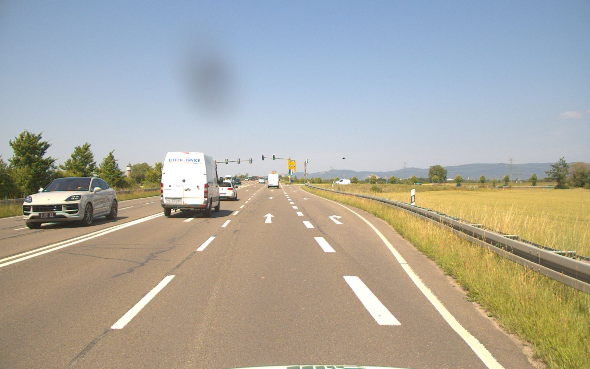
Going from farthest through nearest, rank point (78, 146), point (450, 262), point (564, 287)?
point (78, 146)
point (450, 262)
point (564, 287)

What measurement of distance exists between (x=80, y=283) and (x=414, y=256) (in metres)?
6.46

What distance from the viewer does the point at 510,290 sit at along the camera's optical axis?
5989 millimetres

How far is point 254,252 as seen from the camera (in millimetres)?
10706

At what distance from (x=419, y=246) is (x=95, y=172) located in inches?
2191

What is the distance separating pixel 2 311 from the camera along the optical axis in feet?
18.9

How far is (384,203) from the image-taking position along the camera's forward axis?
22.4 meters

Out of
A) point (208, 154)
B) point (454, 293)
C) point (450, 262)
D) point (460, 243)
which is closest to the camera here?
point (454, 293)

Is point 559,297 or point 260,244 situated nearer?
point 559,297

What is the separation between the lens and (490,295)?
6.33m

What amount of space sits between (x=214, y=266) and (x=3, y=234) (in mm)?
9177

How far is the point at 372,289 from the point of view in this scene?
7135mm

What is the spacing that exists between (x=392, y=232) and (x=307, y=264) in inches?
259

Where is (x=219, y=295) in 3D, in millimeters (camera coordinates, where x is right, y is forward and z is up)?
(-1089, 6701, -1463)

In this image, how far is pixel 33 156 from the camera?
3913 cm

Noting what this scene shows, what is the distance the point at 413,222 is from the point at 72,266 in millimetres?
9741

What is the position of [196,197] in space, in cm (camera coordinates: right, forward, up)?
(-413, 1977, -63)

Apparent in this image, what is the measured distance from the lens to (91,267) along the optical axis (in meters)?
8.68

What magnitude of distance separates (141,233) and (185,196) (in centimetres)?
548

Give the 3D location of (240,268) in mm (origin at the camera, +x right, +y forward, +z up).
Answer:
(-1049, 8759, -1458)

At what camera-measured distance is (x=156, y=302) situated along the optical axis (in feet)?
20.7

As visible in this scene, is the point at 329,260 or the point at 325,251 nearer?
the point at 329,260

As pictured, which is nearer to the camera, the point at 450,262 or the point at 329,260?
the point at 450,262
